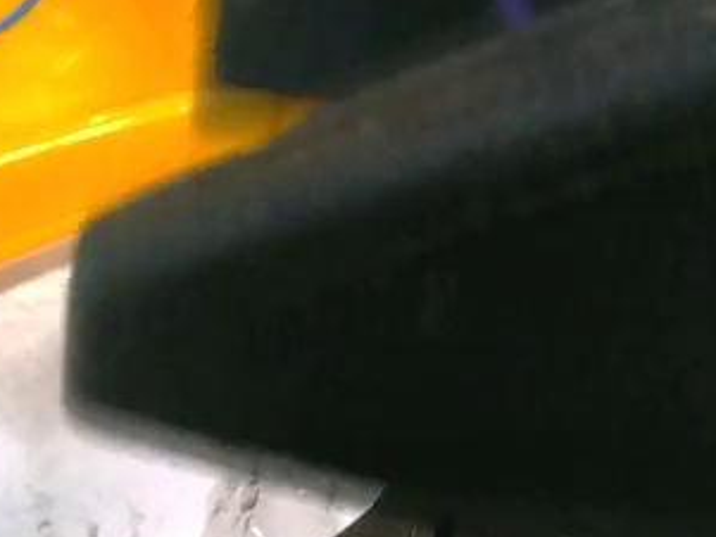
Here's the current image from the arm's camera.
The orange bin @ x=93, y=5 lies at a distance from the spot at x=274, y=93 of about 201 millimetres.
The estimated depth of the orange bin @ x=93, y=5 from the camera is 269 millimetres.
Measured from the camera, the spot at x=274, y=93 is 86 millimetres away.
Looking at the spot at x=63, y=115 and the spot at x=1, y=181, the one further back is the spot at x=63, y=115.
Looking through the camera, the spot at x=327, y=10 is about 81 millimetres away.
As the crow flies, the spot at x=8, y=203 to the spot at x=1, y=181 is 5 millimetres.
